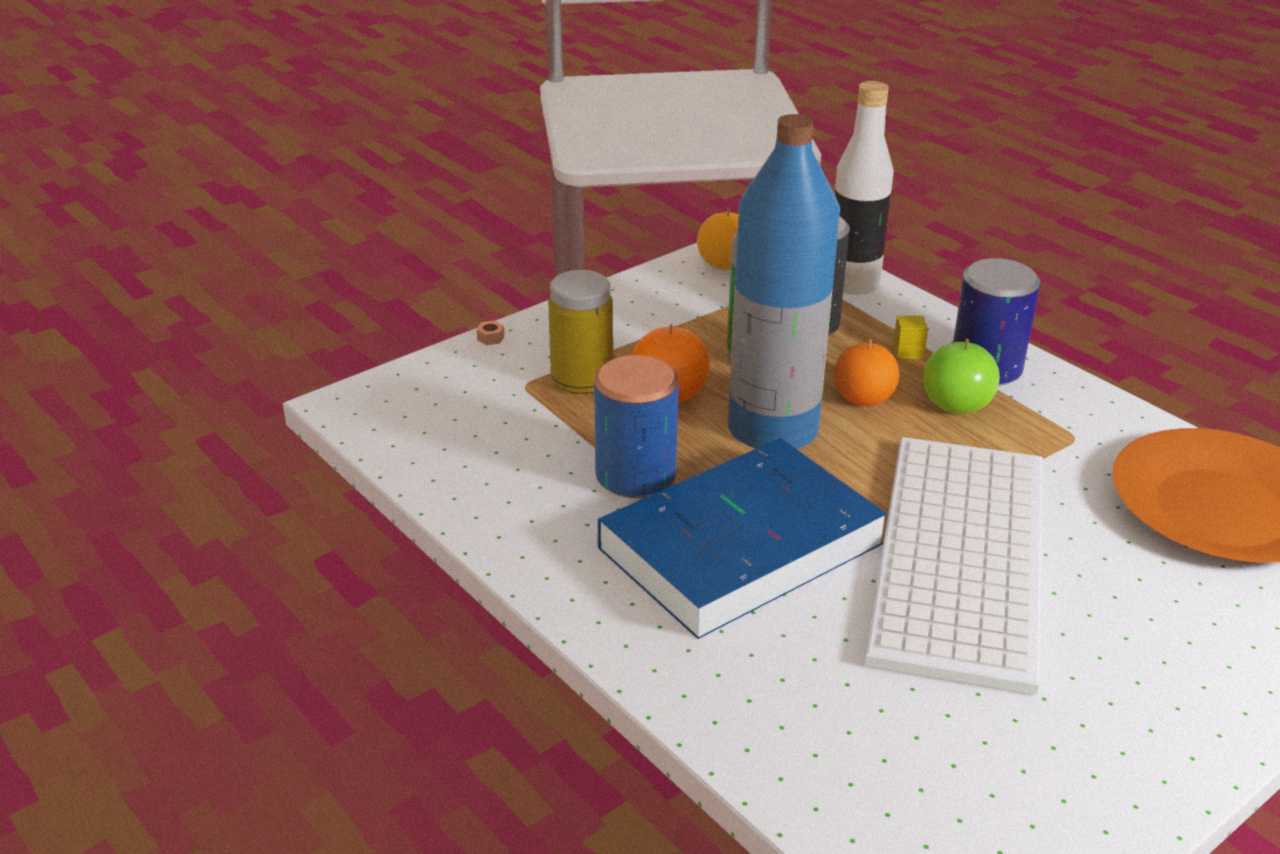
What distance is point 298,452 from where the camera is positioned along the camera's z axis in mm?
2409

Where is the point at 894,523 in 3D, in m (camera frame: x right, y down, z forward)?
(0.220, 0.083, 1.222)

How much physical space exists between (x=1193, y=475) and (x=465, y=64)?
9.809ft

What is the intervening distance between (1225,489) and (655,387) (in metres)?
0.528

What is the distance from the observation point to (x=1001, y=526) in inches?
47.83

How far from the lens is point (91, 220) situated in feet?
10.238

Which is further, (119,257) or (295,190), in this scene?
(295,190)

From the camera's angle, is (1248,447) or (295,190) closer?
(1248,447)

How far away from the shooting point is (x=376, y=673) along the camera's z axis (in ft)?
6.488

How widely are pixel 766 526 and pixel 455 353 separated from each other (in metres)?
0.443

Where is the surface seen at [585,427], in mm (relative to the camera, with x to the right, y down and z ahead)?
(-52, 0, 1363)

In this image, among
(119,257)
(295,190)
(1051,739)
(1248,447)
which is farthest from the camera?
(295,190)

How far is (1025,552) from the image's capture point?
1186 millimetres

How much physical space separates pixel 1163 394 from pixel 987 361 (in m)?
1.369

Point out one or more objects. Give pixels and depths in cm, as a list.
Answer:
- nut (490, 333): 148.0 cm
- plate (1205, 490): 128.1 cm

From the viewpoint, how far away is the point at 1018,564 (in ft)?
3.850

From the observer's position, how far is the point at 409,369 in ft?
4.748

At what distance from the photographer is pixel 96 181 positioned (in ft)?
10.777
